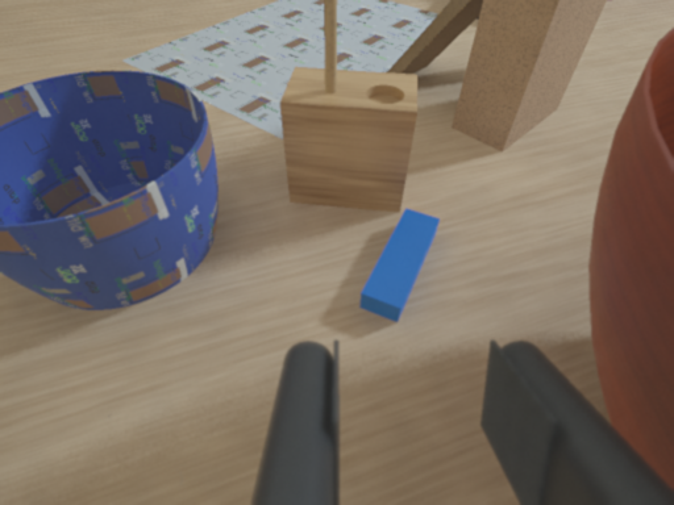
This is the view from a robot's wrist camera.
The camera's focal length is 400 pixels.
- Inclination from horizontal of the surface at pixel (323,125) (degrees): 90°
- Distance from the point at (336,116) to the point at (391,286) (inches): 3.5 inches
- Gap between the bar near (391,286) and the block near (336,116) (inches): 0.4 inches
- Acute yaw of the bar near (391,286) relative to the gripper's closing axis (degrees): 65°
